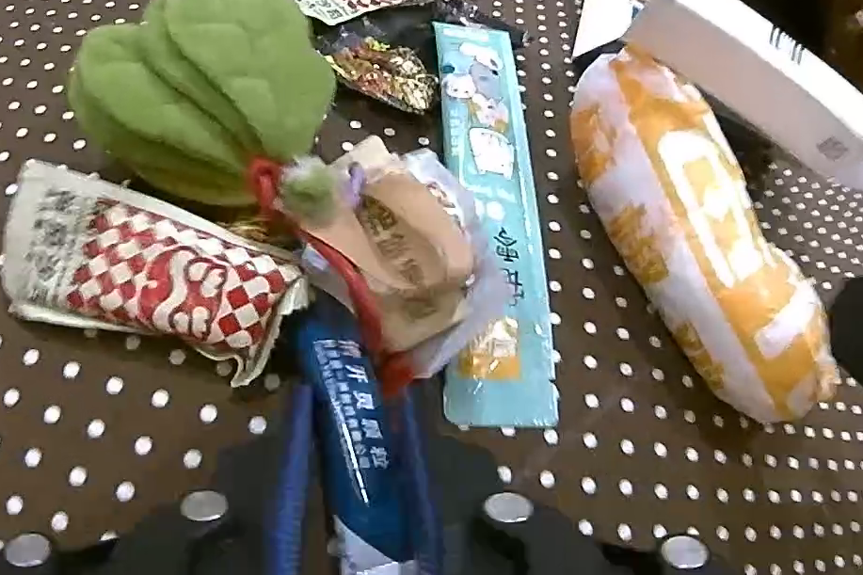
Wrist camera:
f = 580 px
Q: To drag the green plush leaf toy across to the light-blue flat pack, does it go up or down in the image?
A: Down.
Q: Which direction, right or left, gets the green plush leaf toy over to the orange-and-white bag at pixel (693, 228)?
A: Right.
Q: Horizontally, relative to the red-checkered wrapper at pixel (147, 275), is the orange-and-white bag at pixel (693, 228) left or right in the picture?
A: Right.
